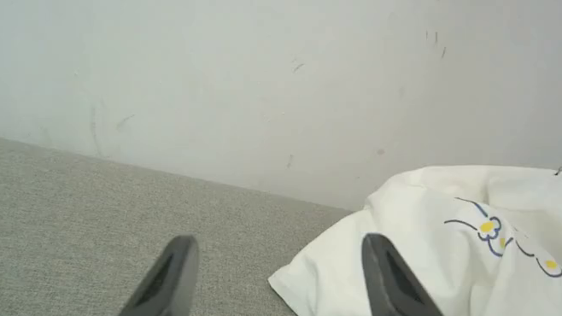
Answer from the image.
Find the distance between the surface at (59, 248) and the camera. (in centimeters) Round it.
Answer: ~28 centimeters
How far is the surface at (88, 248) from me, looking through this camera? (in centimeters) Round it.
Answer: ~29 centimeters
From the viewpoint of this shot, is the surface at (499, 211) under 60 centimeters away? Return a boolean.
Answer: true
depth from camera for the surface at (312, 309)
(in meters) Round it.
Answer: ~0.27 meters
